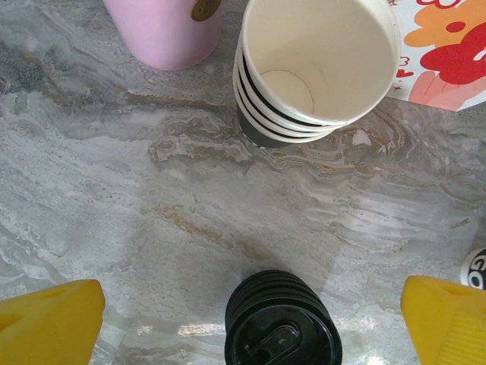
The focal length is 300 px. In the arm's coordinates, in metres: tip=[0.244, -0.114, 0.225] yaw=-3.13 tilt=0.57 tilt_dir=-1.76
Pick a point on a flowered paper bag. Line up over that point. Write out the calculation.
Flowered paper bag: at (441, 74)
Spot straight below the gripper: (224, 241)
Error right in the picture ~ 0.196 m
Error up in the picture ~ 0.156 m
Picture right, in the arm's axes = (cos(yaw), sin(yaw)) = (cos(-3.13), sin(-3.13)) = (-1.000, -0.012)
Picture up, in the arm's axes = (-sin(yaw), cos(yaw)) = (0.012, -1.000)
Move = error right * picture right + error up * picture up = 0.196 * (-1.000, -0.012) + 0.156 * (0.012, -1.000) = (-0.194, -0.158) m
New position = tip + move = (0.244, -0.114) + (-0.194, -0.158) = (0.050, -0.272) m
Distance to move = sqrt((-0.194)**2 + (-0.158)**2) = 0.250 m
Lined up before moving (within 0.02 m)? 0.250 >= 0.02, so no
